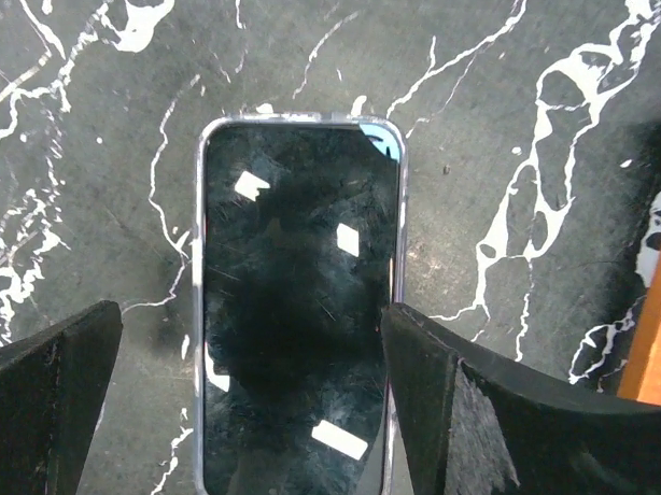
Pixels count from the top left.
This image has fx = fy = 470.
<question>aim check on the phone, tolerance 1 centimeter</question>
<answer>no</answer>
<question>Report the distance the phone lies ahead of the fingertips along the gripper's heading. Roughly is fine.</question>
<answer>about 5 centimeters</answer>
